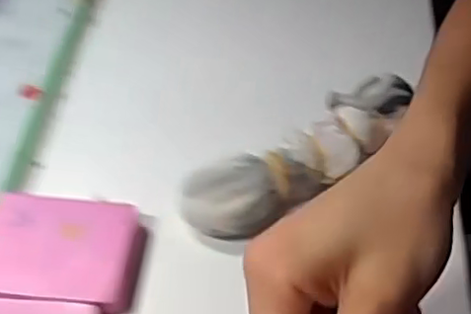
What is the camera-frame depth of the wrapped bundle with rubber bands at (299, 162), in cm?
36.6
